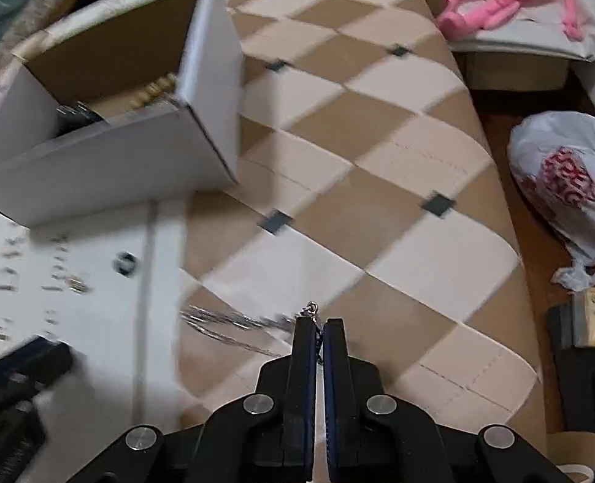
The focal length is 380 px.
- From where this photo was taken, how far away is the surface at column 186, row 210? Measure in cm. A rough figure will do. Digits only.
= 21
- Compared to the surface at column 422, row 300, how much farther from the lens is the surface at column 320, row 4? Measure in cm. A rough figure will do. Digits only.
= 10
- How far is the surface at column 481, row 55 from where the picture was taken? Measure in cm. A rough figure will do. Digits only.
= 57
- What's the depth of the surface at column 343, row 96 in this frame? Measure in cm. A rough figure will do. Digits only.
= 22
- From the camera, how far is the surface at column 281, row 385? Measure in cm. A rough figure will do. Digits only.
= 9
